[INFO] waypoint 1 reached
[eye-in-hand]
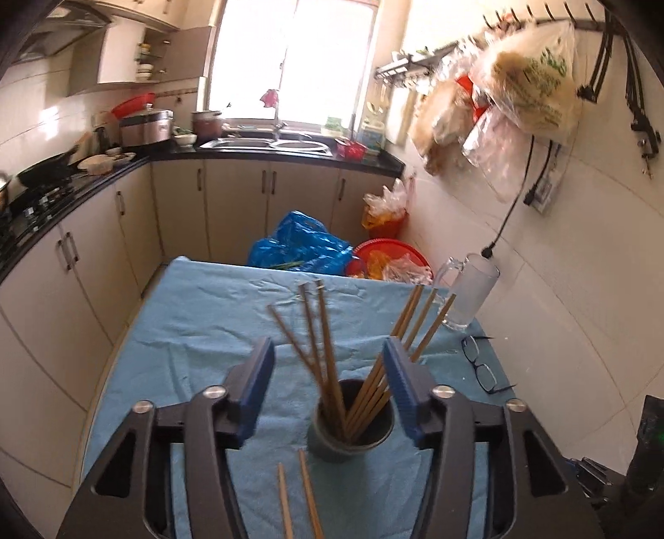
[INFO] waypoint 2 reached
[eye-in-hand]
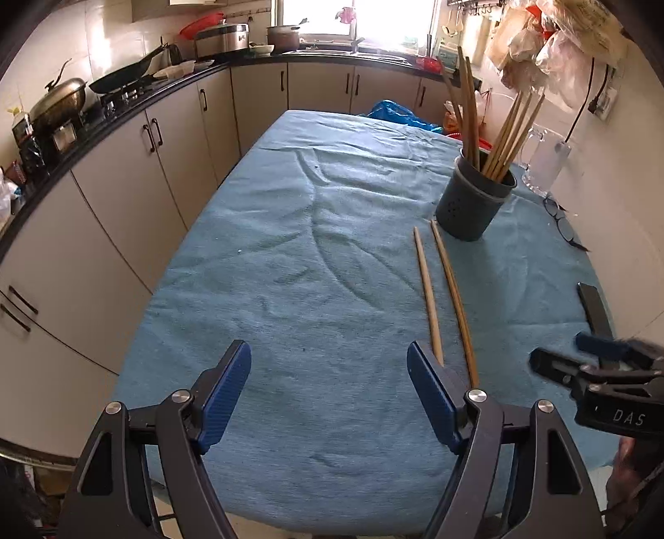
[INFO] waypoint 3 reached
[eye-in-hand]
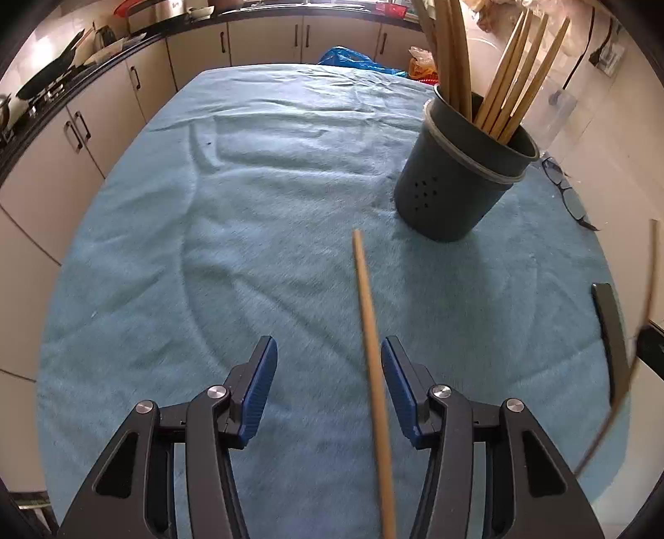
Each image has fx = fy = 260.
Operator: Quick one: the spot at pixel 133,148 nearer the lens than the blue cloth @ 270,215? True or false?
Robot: False
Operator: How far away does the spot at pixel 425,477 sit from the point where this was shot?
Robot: 110 mm
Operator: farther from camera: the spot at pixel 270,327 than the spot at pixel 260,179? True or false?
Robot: False
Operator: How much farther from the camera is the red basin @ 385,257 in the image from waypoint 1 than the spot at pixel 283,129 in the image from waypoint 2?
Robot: 511 mm
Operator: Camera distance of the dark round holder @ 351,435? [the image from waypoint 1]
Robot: 242 mm
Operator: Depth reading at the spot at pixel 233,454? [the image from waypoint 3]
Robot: 108 mm
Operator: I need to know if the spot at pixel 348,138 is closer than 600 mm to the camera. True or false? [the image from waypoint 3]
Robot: True
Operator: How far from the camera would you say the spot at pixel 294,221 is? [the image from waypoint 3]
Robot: 183 mm
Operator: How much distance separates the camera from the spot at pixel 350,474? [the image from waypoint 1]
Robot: 244 mm
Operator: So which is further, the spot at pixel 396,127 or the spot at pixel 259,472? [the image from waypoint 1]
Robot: The spot at pixel 396,127
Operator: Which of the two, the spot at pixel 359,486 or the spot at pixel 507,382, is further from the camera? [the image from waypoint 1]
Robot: The spot at pixel 507,382
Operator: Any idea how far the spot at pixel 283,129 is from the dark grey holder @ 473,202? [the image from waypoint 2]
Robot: 392 mm
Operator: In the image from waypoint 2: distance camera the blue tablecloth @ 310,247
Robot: 276 mm
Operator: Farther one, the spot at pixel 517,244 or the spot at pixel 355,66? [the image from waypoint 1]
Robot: The spot at pixel 355,66
